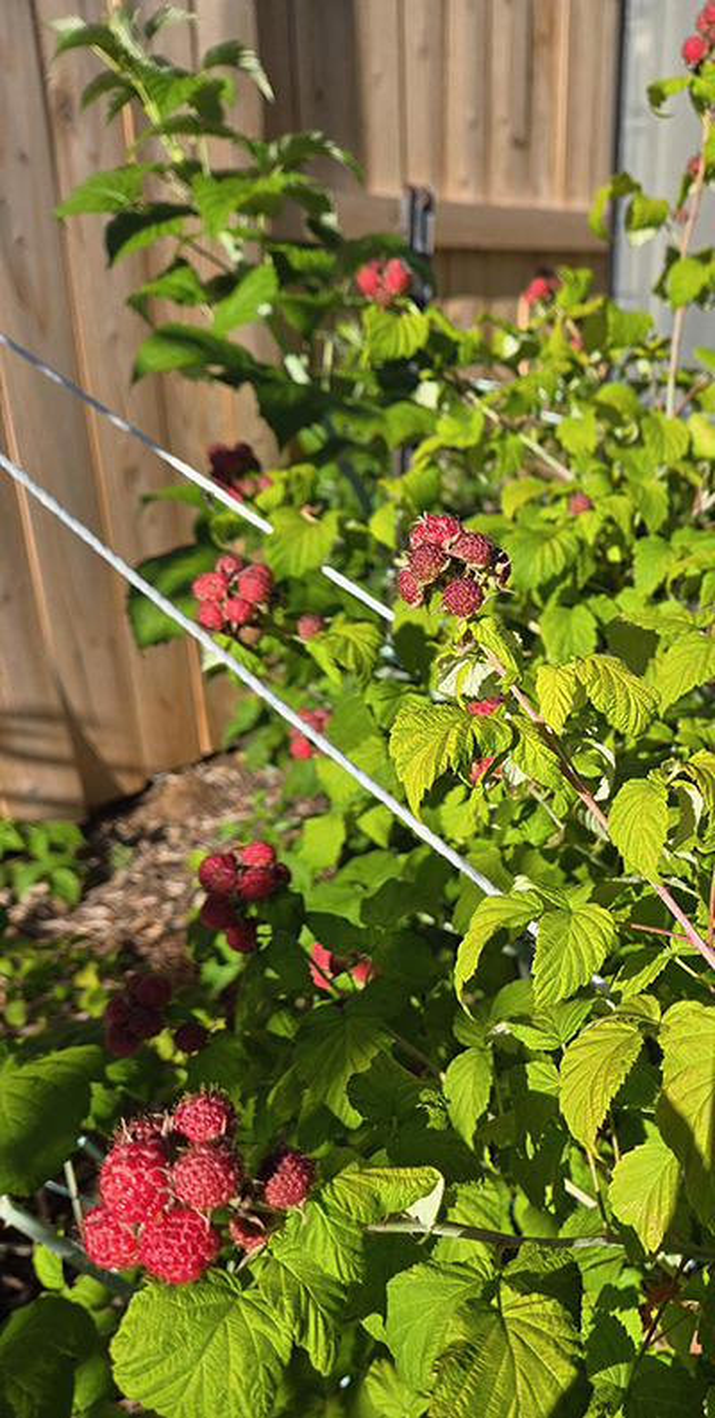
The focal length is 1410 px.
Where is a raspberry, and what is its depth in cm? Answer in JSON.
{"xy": [134, 1181], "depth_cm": 32.4}
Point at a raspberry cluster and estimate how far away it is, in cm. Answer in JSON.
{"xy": [186, 1191], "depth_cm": 32.0}
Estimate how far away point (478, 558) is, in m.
0.358
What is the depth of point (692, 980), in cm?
40.8
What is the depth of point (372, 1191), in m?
0.321
